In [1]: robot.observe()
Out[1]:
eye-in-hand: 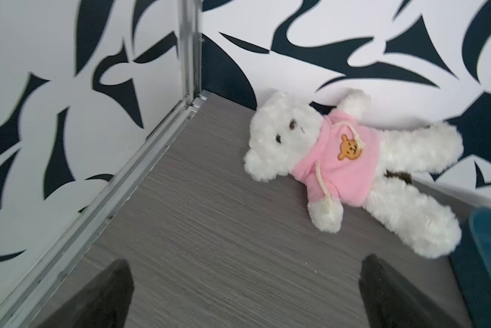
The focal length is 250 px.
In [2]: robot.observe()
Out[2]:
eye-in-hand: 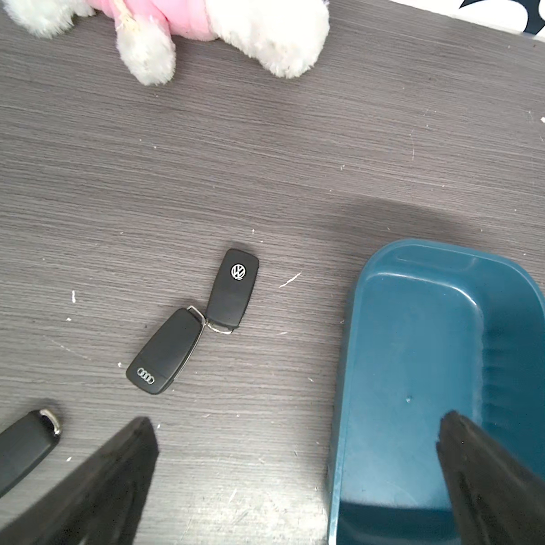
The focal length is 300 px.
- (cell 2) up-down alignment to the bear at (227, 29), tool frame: 139 millimetres up.
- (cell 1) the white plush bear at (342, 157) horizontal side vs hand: Right.
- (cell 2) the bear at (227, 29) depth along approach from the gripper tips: 264 millimetres.
